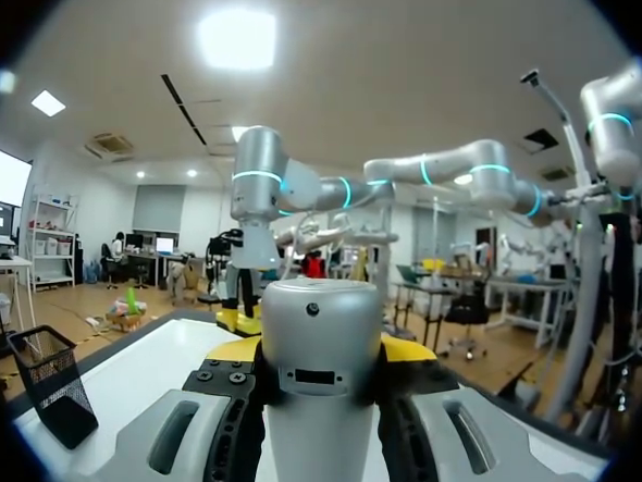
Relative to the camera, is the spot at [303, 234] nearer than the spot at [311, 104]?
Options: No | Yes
Yes
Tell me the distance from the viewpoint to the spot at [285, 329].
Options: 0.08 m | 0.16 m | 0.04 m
0.08 m
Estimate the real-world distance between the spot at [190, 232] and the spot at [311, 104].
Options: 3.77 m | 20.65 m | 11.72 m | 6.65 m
3.77 m
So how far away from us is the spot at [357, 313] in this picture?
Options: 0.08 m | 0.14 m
0.08 m
